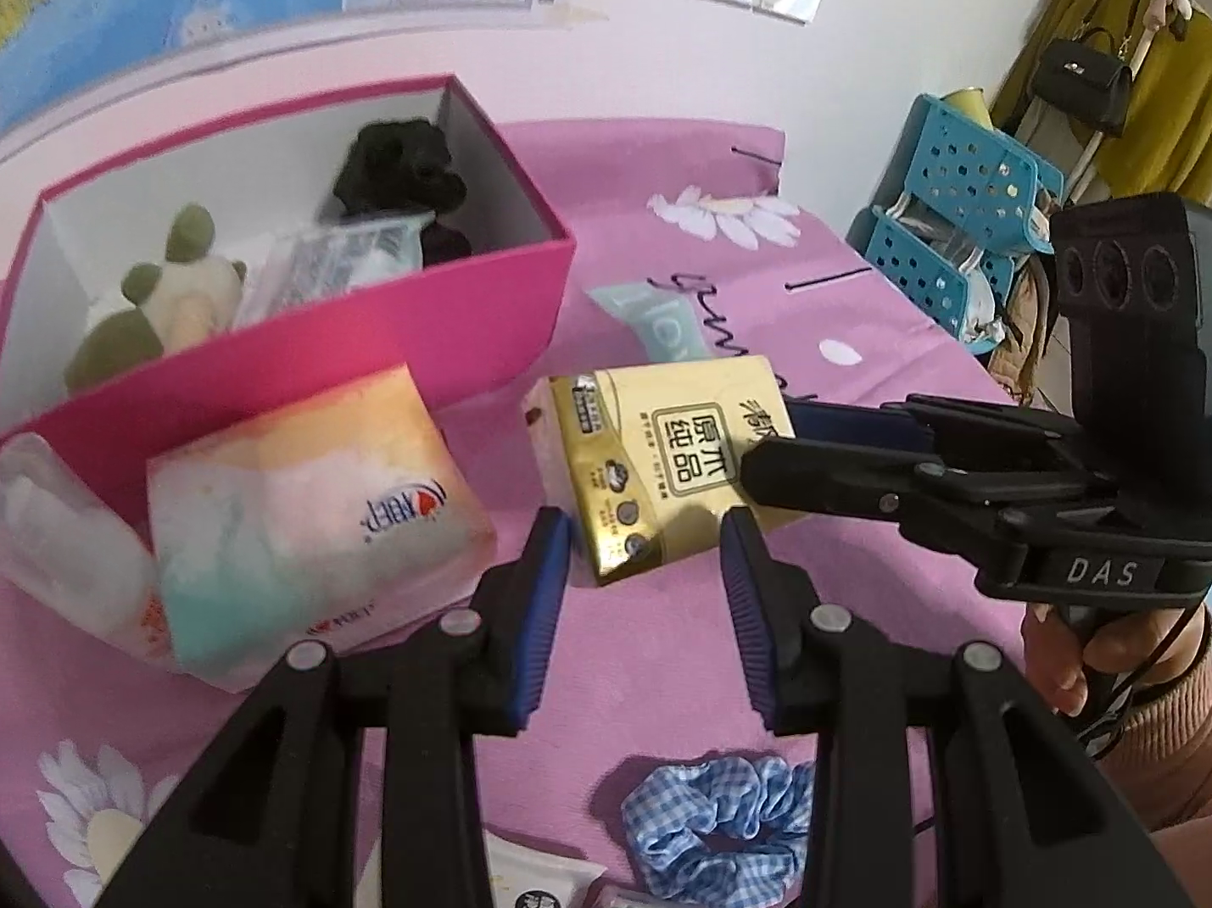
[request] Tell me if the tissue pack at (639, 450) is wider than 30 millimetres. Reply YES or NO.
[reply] YES
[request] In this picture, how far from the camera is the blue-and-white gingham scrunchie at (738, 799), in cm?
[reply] Looks like 14.4 centimetres.
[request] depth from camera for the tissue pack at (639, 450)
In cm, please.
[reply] Close to 12.5 centimetres.
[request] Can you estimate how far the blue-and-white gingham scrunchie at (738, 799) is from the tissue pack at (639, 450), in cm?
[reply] Just about 13.8 centimetres.
